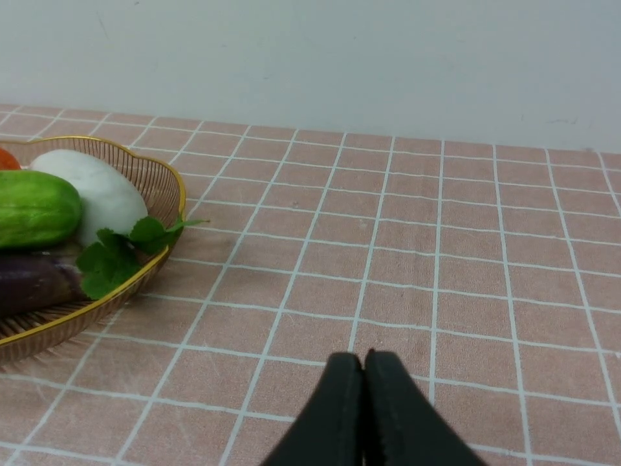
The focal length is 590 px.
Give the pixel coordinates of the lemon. not found
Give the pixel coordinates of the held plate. no held plate visible
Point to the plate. (167, 187)
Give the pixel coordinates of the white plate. white plate not visible
